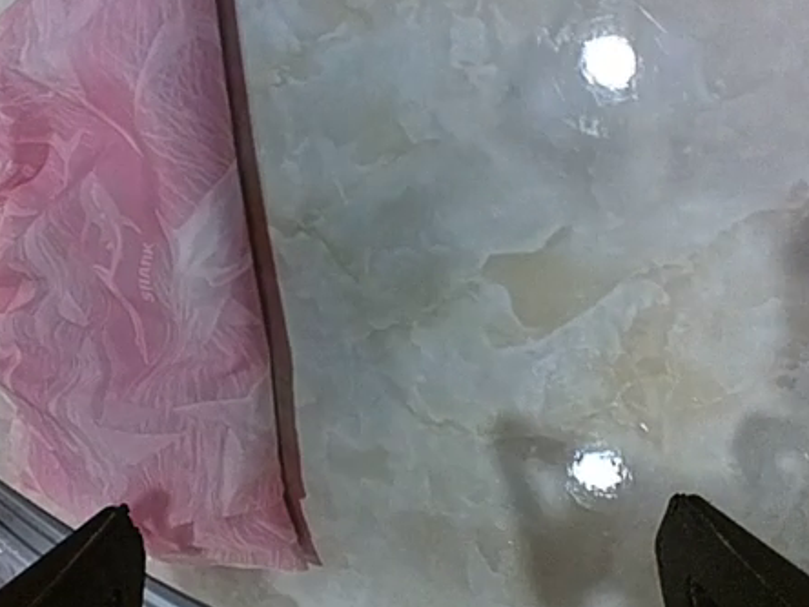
you're the gripper. is the pink crinkled fabric garment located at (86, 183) less than 100 mm from your fingertips? Write 1 for yes and 0 for no. 0
